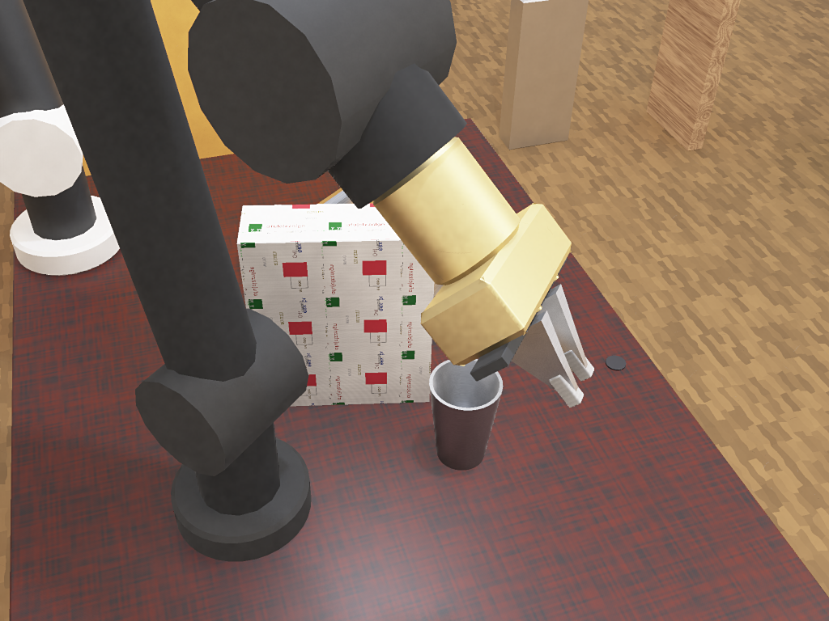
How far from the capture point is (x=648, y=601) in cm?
75.0

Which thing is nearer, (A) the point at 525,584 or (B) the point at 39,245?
(A) the point at 525,584

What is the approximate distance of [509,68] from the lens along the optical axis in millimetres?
2599

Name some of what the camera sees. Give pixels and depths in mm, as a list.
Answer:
- coin (615, 362): 962 mm

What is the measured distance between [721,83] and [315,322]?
8.679 feet

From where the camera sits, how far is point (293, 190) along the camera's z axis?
120.4 centimetres

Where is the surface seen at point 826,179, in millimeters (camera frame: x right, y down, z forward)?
(1213, -387, 2637)

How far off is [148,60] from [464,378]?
1.386 feet

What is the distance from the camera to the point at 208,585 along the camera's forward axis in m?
0.755

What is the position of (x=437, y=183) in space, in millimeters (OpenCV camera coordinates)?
(11, -62, 437)

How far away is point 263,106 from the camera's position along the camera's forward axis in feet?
1.382

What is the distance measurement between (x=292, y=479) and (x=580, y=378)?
37.7 centimetres

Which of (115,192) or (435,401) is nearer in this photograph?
(115,192)

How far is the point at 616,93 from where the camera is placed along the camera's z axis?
9.896 ft

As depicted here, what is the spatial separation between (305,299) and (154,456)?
0.216m

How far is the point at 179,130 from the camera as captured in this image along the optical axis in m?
0.576

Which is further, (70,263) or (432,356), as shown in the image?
(70,263)

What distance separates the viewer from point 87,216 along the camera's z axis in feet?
3.484
